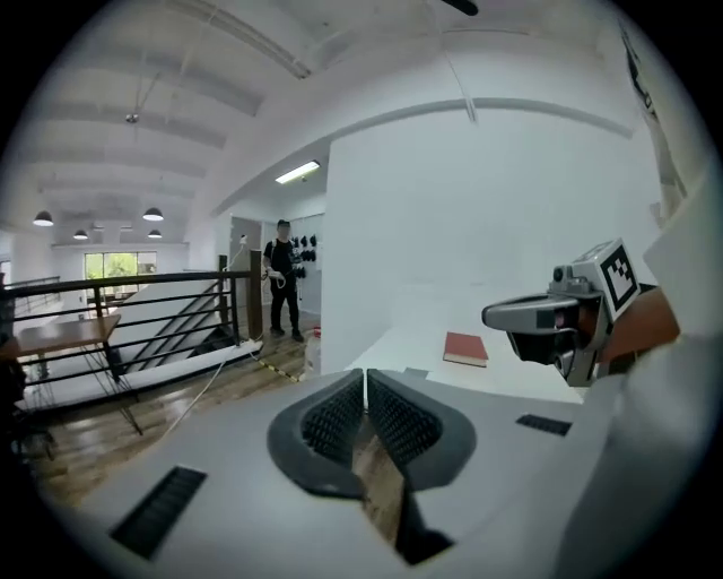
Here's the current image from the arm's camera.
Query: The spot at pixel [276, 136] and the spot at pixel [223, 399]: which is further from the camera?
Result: the spot at pixel [276, 136]
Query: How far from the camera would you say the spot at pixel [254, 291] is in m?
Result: around 1.86 m
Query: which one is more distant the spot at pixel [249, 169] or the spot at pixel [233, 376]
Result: the spot at pixel [249, 169]
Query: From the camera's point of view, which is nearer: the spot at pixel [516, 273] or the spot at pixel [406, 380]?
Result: the spot at pixel [406, 380]
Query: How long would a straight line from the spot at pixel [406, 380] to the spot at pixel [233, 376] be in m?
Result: around 1.96 m
